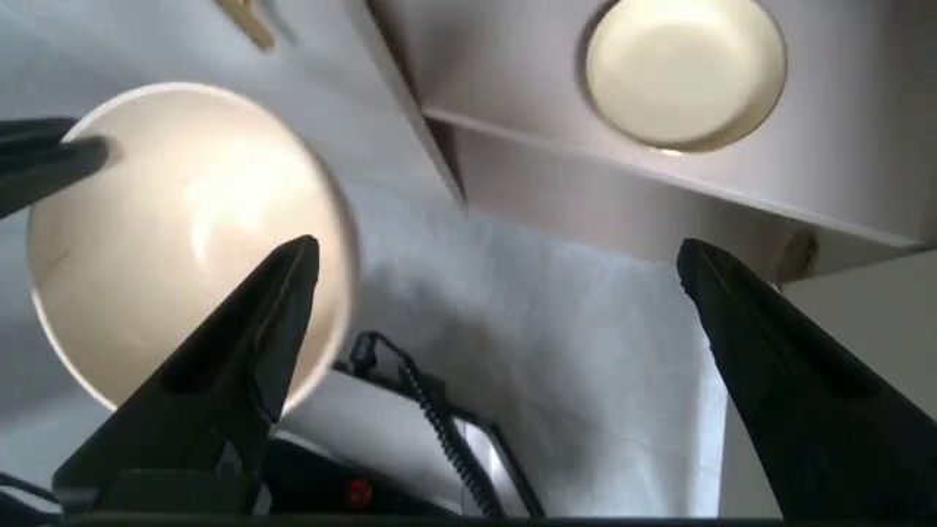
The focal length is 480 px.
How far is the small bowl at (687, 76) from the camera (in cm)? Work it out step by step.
Real size ≈ 14.9 cm
Edge pixels: (584, 76), (785, 76)
Size in the image = 785 − 584 = 201 px
Distance = focal length × real size / size in the image = 480 × 14.9 / 201 = 35.6 cm
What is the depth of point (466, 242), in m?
0.775
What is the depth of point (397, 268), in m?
0.787
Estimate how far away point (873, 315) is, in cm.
34.5
